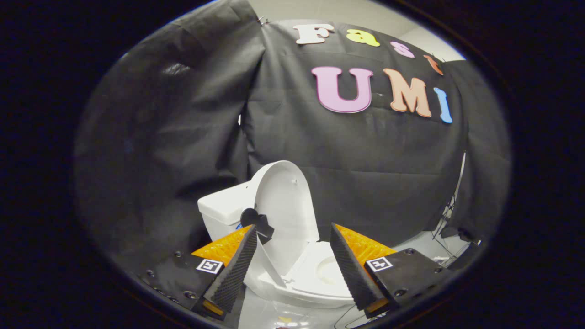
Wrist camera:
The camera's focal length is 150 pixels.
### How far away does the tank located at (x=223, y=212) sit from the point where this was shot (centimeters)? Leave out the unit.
24.1

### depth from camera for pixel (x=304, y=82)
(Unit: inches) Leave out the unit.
25.3

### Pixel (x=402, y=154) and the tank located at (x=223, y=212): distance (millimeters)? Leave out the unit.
817

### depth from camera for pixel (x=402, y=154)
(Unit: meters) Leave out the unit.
0.639

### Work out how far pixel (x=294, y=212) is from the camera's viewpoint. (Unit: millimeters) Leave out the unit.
508

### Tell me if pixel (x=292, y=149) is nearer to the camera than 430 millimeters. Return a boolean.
false

